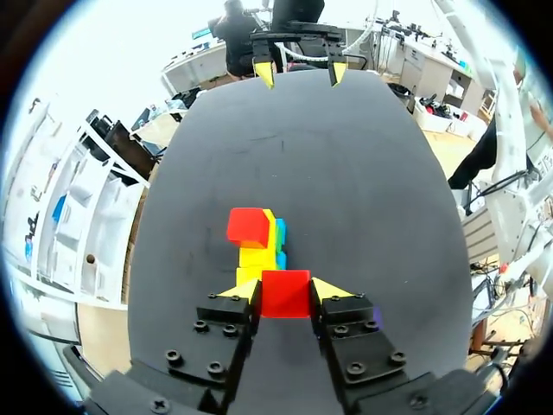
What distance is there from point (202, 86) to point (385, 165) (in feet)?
10.99

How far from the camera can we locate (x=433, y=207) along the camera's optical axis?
0.804 ft

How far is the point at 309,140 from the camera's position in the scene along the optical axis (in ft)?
1.13

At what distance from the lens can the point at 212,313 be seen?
68 mm

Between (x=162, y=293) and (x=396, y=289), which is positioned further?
(x=162, y=293)

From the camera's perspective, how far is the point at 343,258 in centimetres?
24.1

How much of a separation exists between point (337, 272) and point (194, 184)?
12.36 inches

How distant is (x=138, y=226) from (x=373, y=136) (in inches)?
22.22

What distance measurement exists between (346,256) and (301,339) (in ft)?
0.44

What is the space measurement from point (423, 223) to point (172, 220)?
0.46 meters

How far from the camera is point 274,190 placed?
0.998 feet

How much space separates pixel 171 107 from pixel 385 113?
6.380ft

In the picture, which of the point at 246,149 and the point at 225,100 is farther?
the point at 225,100

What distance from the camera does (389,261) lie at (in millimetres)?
226

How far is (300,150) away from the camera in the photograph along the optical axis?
335 millimetres

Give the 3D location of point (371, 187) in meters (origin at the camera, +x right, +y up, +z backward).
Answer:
(0.147, 0.041, -0.280)

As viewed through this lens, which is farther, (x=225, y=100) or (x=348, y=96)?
(x=225, y=100)

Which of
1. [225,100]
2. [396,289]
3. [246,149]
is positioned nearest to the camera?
[396,289]

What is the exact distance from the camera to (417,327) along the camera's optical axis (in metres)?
0.17

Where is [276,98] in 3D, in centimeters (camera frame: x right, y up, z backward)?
(-2.4, 31.4, -43.5)

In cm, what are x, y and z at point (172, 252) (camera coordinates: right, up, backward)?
(-20.7, -7.5, -28.4)

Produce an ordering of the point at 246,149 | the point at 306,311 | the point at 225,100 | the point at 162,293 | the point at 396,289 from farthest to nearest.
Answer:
the point at 225,100 > the point at 246,149 > the point at 162,293 > the point at 396,289 > the point at 306,311

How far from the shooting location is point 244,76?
1465mm
